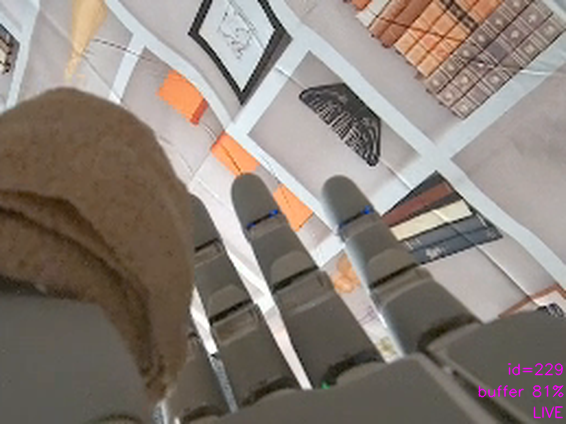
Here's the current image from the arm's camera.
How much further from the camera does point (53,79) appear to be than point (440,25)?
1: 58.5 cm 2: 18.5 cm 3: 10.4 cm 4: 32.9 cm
2
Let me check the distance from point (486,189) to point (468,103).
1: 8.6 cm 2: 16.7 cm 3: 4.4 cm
1
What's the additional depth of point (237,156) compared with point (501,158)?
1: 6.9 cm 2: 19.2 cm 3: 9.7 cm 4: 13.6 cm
3
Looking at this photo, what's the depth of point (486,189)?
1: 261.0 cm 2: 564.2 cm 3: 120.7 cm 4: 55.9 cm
4
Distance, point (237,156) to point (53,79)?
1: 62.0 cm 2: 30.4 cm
2
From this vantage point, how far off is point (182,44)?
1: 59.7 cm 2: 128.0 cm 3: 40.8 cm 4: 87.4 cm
1
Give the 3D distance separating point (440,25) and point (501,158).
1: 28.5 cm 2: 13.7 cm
2
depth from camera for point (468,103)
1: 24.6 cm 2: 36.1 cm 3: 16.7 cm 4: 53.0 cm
4
